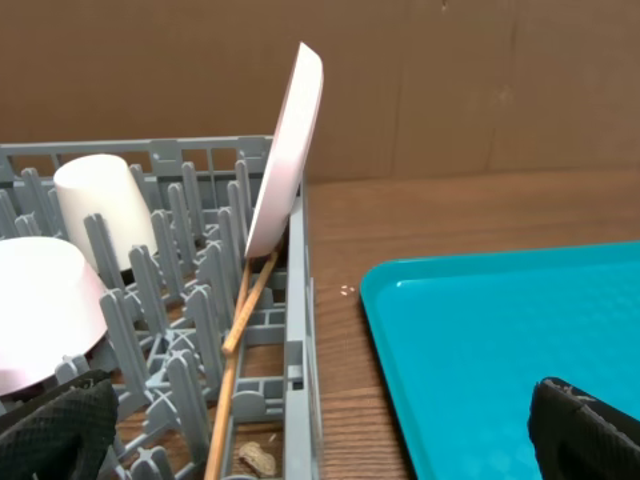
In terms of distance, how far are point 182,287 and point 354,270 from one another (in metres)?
0.162

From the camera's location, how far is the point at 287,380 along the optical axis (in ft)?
0.579

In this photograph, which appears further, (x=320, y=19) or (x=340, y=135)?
(x=340, y=135)

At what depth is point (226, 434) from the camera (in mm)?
233

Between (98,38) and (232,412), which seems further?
(98,38)

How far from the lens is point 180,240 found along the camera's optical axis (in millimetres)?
413

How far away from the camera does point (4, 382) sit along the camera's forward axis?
0.241m

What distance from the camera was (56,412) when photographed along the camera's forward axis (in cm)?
7.5

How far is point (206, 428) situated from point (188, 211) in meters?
0.263

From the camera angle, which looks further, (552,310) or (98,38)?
(98,38)

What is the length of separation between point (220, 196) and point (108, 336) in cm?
23.6

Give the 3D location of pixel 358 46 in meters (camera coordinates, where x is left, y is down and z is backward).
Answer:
(-0.046, -0.235, -0.523)

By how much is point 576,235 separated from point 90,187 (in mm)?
490

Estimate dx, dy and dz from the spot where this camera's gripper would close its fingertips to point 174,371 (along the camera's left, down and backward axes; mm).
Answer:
(71, 30, -115)

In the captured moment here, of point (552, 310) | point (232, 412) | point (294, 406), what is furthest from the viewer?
point (552, 310)

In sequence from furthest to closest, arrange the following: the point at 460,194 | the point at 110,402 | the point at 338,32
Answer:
the point at 460,194
the point at 338,32
the point at 110,402

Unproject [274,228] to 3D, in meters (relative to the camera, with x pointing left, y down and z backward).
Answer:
(0.033, -0.008, -0.311)

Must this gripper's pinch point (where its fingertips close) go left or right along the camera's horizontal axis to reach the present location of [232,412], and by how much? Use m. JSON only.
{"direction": "left", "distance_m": 0.052}

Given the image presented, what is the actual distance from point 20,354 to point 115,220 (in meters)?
0.143

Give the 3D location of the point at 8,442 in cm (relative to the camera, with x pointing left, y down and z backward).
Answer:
(4.6, 3.0, -6.4)

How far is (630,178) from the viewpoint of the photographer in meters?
0.614

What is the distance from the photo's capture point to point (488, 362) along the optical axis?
317 mm

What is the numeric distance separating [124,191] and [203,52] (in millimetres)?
236

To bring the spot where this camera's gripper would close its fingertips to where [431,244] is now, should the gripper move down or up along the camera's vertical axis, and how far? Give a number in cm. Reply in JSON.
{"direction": "up", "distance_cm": 2.9}

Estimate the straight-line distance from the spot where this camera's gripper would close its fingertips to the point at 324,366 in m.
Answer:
0.232

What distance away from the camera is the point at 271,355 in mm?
330

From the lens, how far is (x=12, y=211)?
410 millimetres
